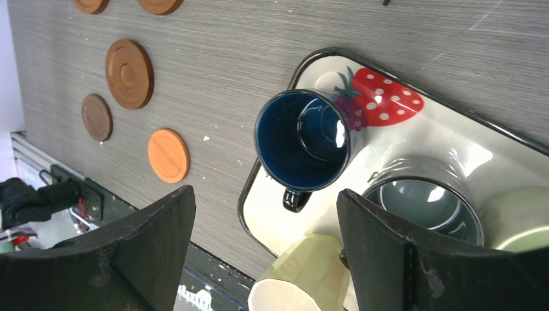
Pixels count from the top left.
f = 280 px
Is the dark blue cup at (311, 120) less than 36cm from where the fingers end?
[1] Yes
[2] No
[1] Yes
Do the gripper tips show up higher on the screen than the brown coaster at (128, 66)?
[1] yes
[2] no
[2] no
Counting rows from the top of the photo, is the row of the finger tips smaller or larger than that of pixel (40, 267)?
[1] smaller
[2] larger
[1] smaller
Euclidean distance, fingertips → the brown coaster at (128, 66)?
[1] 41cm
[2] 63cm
[1] 41cm
